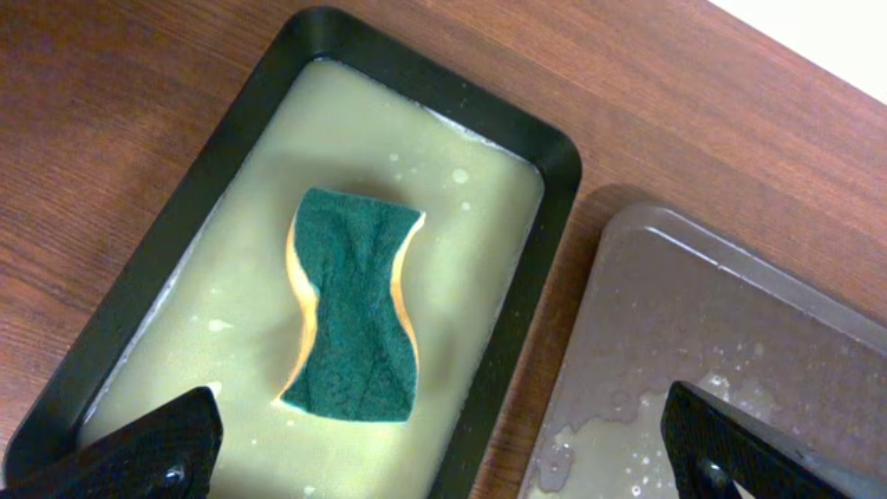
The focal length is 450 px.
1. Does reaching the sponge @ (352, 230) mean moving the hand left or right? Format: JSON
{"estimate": "left"}
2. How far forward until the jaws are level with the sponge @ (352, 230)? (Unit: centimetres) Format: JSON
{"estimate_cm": 14.1}
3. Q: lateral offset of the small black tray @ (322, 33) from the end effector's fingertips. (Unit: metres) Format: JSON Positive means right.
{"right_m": -0.073}
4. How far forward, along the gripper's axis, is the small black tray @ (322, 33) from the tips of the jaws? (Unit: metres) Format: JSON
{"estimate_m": 0.228}
